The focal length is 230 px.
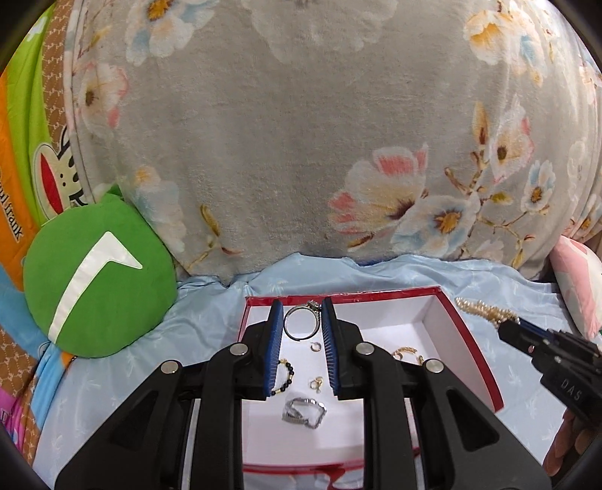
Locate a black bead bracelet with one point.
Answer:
(284, 377)

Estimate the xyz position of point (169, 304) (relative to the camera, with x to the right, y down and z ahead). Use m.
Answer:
(-0.273, 0.124, 0.416)

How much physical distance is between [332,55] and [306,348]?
446 millimetres

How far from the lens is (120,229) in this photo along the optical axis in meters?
0.345

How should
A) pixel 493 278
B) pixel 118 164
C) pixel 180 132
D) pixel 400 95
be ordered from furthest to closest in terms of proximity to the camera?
pixel 493 278
pixel 118 164
pixel 180 132
pixel 400 95

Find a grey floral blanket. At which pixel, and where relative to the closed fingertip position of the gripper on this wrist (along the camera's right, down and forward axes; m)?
(301, 132), offset (0.001, -0.199, 0.181)

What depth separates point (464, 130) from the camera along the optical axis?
0.292 m

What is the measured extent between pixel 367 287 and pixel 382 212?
14.2cm

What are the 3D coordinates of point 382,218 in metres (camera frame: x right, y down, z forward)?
(0.154, -0.049, 0.416)

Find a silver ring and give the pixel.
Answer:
(301, 320)

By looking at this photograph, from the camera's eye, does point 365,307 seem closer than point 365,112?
No

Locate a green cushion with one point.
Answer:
(98, 283)

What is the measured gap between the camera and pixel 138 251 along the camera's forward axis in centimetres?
36.4

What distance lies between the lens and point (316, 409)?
261 millimetres

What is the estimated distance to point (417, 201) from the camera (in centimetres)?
39.2

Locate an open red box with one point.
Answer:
(467, 336)

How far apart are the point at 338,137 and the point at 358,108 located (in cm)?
5.5

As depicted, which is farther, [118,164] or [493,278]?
[493,278]

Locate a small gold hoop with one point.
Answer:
(315,347)

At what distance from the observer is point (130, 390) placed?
24.6cm

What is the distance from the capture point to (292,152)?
33.3 cm

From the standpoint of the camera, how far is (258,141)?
0.319m

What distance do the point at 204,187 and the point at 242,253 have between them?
15.5 centimetres
